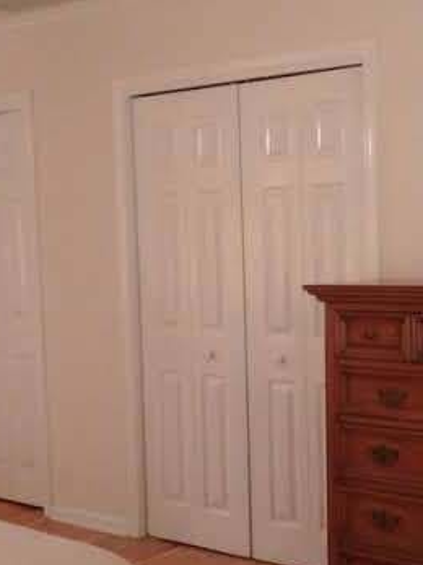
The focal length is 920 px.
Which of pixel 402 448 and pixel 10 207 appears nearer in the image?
pixel 402 448

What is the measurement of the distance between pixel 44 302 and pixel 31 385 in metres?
0.43

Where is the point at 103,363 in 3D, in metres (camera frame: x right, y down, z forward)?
(-0.48, 0.37, 4.16)

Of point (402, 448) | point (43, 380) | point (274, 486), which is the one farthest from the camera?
point (43, 380)

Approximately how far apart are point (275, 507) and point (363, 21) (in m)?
1.89

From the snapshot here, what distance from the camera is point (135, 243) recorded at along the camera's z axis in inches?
159

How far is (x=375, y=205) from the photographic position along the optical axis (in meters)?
3.30

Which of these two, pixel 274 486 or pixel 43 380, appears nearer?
pixel 274 486

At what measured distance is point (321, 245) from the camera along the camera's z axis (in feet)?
11.4

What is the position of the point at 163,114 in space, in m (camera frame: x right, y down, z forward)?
(-0.20, -0.70, 3.93)

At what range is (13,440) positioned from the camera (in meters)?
4.60

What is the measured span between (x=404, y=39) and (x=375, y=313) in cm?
104

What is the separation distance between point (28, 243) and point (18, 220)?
0.40ft

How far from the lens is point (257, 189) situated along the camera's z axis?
12.0 feet

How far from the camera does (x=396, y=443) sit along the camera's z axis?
277cm

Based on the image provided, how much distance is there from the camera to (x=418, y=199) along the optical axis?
126 inches

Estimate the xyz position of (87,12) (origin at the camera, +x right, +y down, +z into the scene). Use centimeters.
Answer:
(-53, -116, 409)

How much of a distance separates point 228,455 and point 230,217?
983mm

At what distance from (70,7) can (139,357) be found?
1.54 meters

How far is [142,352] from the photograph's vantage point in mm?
4074

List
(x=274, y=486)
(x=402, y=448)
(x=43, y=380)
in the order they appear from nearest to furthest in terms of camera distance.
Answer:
(x=402, y=448)
(x=274, y=486)
(x=43, y=380)

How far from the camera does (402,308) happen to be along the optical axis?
2713mm

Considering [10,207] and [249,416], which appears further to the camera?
[10,207]
